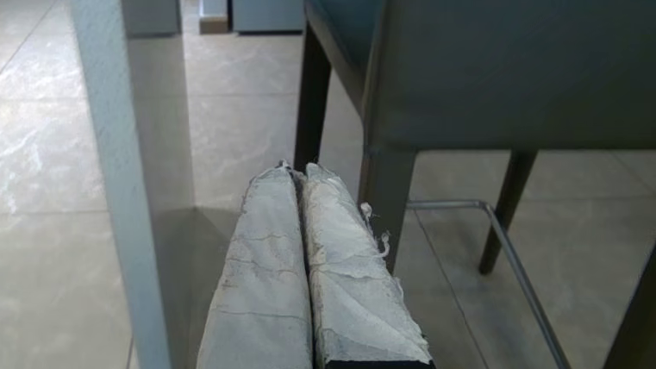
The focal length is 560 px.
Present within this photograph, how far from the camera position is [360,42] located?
0.623m

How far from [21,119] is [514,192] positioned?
4.374 feet

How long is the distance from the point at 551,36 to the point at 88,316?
0.860 meters

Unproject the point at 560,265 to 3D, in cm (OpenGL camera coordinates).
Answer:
(46.7, -16.7, -120.7)

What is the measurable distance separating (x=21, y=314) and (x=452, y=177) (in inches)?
40.77

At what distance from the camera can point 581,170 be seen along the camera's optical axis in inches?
59.99

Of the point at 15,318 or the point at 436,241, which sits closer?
the point at 15,318

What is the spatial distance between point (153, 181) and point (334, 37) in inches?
10.09

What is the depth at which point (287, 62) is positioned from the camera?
1.991 meters

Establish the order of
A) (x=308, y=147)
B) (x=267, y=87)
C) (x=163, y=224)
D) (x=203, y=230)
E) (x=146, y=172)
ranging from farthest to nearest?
(x=267, y=87) → (x=203, y=230) → (x=308, y=147) → (x=163, y=224) → (x=146, y=172)

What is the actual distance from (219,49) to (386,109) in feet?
5.580

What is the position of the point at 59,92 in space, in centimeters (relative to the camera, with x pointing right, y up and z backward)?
(-85.4, 29.5, -168.9)

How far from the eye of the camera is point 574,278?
3.857ft

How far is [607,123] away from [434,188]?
912 millimetres

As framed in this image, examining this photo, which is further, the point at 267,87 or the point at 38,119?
the point at 267,87

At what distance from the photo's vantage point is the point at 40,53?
1.938m

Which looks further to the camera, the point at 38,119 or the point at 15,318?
the point at 38,119

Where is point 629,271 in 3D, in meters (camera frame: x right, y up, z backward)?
(0.601, -0.178, -1.213)

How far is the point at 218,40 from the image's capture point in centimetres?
210.9

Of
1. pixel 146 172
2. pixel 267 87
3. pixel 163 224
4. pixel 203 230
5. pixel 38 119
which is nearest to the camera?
pixel 146 172

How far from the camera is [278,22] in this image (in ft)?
7.132

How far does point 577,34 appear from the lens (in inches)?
17.71

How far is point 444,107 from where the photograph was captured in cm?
46.8
